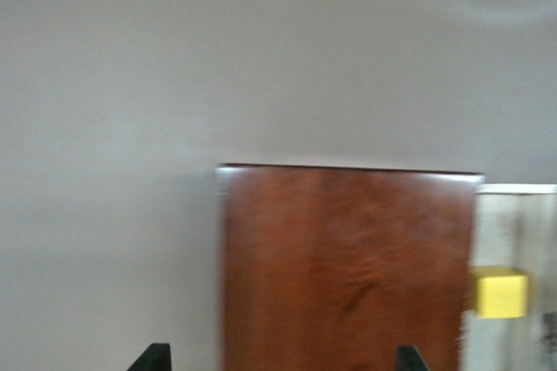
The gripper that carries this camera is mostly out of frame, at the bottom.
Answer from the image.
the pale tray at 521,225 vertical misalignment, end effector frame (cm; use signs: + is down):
-3
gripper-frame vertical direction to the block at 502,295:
down
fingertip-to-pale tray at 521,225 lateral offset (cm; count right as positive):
27
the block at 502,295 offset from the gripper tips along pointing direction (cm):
25
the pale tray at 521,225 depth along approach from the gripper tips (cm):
30
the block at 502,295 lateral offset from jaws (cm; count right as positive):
23
